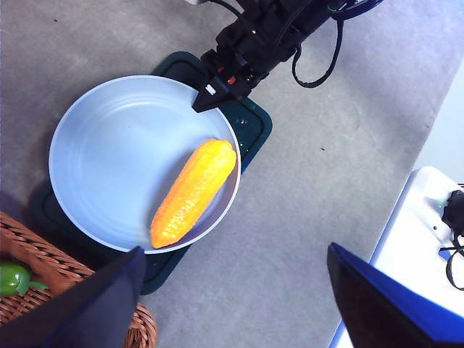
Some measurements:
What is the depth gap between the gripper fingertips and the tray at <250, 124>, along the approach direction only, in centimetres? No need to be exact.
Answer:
32 centimetres
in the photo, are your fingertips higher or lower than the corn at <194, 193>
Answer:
lower
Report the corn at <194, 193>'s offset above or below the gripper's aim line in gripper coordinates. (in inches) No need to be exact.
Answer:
down by 3 inches
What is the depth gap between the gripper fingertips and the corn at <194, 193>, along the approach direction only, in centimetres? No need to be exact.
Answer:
21 centimetres
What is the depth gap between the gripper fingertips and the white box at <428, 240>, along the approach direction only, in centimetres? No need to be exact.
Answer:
29 centimetres
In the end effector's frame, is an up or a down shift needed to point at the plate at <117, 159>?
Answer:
down
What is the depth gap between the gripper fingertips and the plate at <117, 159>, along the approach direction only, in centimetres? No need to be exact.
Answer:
26 centimetres
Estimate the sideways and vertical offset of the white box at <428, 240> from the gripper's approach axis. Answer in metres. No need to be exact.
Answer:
right by 0.26 metres, down by 0.17 metres
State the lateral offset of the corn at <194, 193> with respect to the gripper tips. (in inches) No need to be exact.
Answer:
left by 2 inches
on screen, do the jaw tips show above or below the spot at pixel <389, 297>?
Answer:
above
